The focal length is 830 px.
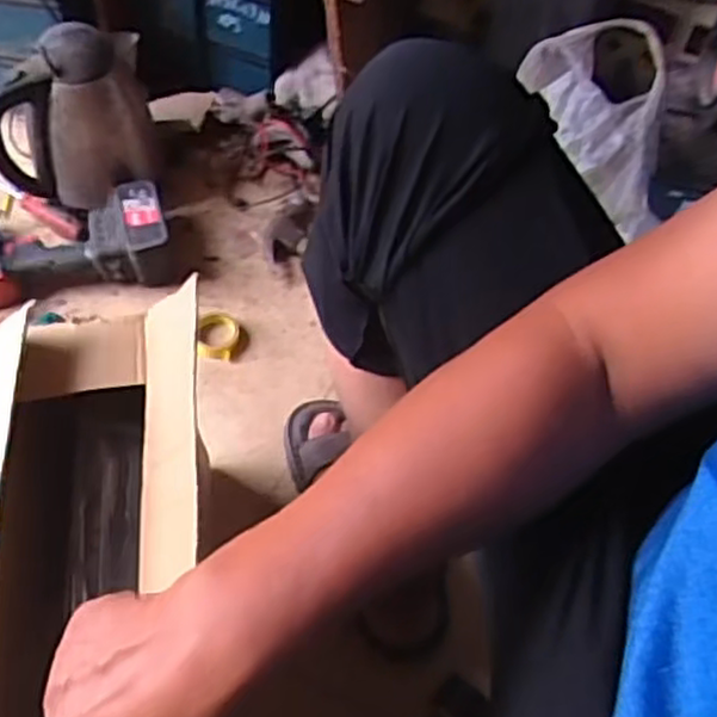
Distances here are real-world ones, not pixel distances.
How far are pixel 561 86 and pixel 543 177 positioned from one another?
481mm

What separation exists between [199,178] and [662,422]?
0.861 m

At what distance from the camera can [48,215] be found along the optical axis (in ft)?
3.487

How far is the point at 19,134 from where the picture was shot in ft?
3.890

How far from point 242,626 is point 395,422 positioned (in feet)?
0.389

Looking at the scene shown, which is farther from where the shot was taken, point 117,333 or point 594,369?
point 117,333

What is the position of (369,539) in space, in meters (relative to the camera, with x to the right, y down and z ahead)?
(0.005, 0.084, 0.385)

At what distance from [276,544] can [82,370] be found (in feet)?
1.038

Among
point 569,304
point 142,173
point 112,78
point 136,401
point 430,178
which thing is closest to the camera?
point 569,304

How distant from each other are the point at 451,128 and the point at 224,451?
54.3cm

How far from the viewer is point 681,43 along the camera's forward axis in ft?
3.607

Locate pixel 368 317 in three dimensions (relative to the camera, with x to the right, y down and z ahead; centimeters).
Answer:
(0.6, -2.6, 53.3)

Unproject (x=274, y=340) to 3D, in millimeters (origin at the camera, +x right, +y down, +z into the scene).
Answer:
(-102, -22, 1009)

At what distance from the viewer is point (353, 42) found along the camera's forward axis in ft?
4.001

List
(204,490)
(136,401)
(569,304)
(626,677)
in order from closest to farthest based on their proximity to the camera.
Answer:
(626,677) → (569,304) → (136,401) → (204,490)

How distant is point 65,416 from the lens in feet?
2.106

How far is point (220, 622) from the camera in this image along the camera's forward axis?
1.218 feet

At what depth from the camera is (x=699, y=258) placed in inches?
13.40

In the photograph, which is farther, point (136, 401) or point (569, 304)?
point (136, 401)

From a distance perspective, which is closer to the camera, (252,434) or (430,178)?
(430,178)

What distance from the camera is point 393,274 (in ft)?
1.598

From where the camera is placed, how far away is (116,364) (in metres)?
0.637

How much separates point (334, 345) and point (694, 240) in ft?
0.923
